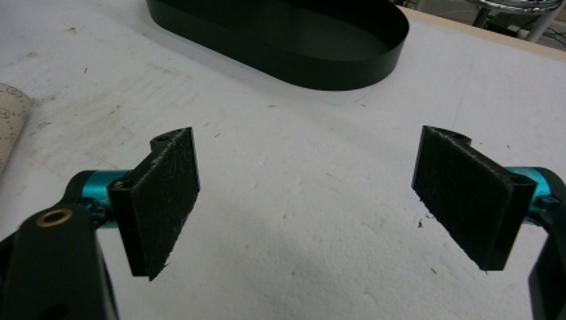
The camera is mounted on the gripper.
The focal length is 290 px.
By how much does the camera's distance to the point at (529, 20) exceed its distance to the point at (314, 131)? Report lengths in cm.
143.0 centimetres
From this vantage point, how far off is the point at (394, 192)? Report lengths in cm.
18.4 centimetres
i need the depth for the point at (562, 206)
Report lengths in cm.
7.4 centimetres
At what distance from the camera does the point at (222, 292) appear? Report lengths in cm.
14.2 centimetres
